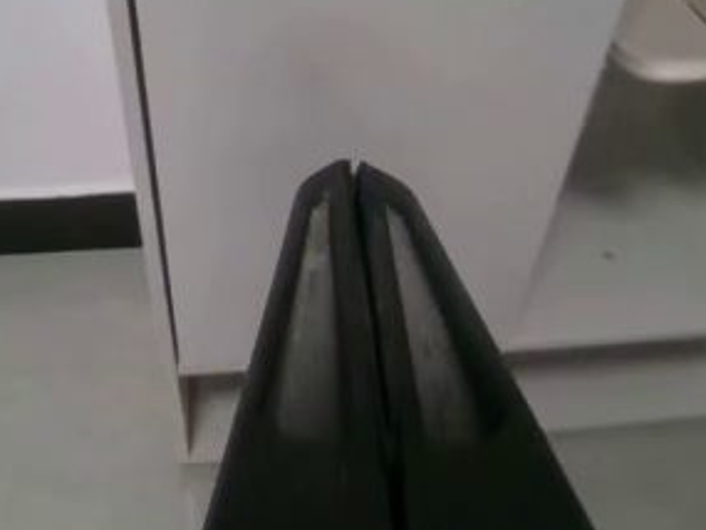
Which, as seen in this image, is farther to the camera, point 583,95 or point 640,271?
point 640,271

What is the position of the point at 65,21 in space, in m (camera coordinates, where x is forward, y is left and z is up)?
(0.610, 0.225, 0.190)

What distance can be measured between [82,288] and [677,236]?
0.52 meters

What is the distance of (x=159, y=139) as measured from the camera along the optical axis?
15.10 inches

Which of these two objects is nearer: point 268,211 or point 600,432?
point 268,211

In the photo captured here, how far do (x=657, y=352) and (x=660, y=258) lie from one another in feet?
0.40

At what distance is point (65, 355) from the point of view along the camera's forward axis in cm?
69.6

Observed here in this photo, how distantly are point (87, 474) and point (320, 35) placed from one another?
0.43 metres

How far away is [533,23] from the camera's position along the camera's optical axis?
37.9 centimetres

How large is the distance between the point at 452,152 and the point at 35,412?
1.412 feet

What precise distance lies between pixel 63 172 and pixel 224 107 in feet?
1.29

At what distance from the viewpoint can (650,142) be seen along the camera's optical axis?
2.454ft

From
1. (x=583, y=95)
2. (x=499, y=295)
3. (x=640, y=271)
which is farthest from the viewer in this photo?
(x=640, y=271)

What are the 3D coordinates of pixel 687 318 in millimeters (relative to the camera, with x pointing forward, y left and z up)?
(612, -241, -38)

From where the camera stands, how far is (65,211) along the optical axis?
0.74 metres

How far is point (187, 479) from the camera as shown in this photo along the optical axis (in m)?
0.63

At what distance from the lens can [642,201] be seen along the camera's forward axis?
694 mm

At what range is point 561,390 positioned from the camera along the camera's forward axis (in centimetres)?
69.7

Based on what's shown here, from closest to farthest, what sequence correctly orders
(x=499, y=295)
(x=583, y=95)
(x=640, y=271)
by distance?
(x=583, y=95)
(x=499, y=295)
(x=640, y=271)

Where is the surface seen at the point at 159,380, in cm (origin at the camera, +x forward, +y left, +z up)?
(69.2, 16.7, -9.8)

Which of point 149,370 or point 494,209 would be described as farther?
point 149,370

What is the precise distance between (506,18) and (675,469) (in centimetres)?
45.7

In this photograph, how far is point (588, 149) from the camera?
0.73 metres
